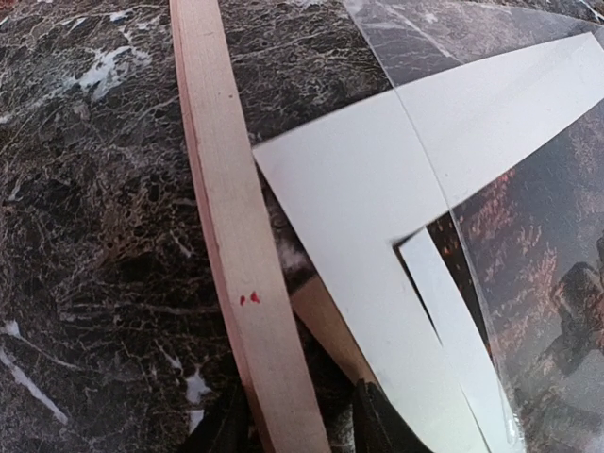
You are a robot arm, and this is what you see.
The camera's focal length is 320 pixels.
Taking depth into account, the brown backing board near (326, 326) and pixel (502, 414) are 91 millimetres apart.
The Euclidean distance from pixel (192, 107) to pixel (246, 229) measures 48 millimetres.
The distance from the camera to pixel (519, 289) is 112 millimetres.
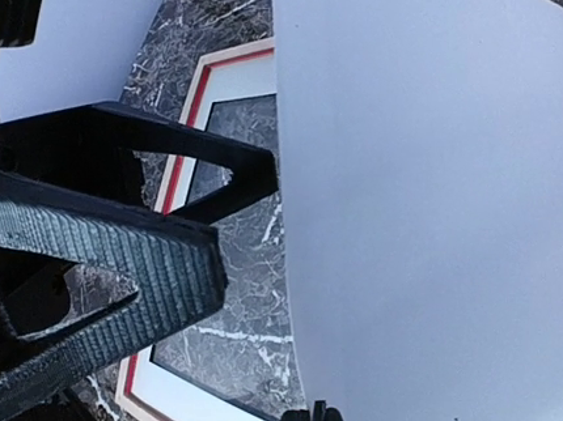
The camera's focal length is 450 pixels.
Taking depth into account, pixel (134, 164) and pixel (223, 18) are 471 millimetres apart.
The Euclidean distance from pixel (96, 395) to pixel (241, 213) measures 334 millimetres.
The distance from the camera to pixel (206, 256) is 76 millimetres.
